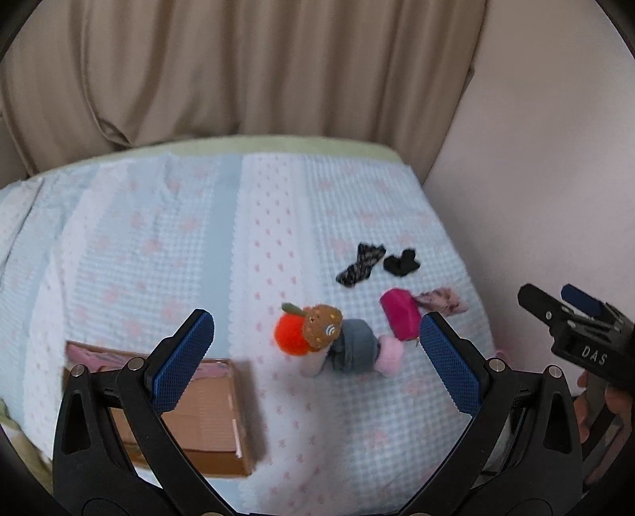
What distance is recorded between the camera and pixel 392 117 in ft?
2.54

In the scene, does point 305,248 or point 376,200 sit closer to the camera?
point 305,248

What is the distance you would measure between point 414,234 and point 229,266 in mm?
515

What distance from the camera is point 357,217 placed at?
27.37 inches

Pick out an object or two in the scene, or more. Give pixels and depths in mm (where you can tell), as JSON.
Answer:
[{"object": "open cardboard box", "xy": [198, 413], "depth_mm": 306}, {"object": "brown burger plush", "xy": [322, 320]}, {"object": "light blue checked cover", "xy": [158, 254], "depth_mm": 520}, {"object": "orange pompom", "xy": [291, 335], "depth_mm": 373}]

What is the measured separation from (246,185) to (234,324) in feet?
1.47

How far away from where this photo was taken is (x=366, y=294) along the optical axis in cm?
53.1

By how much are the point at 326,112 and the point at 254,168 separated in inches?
12.23

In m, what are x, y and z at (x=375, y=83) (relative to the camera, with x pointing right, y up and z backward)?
(0.189, 0.529, -0.641)

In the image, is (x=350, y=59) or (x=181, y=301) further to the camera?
(x=350, y=59)

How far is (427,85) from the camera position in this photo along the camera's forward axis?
637 mm

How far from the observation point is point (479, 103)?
569 millimetres

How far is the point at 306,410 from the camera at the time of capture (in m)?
0.36

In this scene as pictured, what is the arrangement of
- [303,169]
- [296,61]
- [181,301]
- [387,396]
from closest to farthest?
[387,396]
[181,301]
[296,61]
[303,169]

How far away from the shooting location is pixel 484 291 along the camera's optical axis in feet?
2.00

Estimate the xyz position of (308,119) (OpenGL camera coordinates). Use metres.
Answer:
(-0.028, 0.420, -0.723)

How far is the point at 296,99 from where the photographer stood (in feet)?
2.21

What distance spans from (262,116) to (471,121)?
2.300 ft
